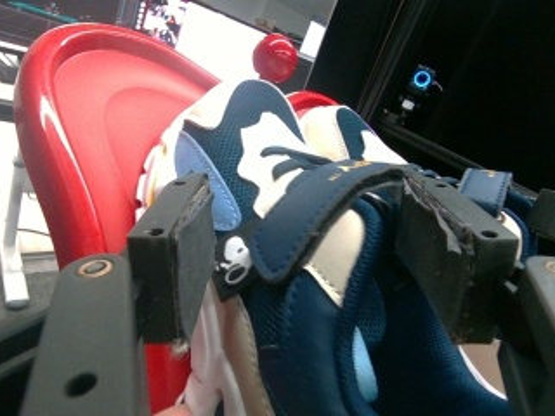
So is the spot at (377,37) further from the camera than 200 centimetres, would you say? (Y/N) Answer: N
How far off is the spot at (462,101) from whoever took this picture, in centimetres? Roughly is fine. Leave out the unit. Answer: 136
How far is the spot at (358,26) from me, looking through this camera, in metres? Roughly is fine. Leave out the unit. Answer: 1.30
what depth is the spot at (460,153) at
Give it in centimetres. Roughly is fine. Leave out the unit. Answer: 136
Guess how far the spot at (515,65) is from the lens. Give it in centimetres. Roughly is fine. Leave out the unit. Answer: 124
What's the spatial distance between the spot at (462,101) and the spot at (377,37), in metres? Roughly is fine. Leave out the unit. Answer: 0.39
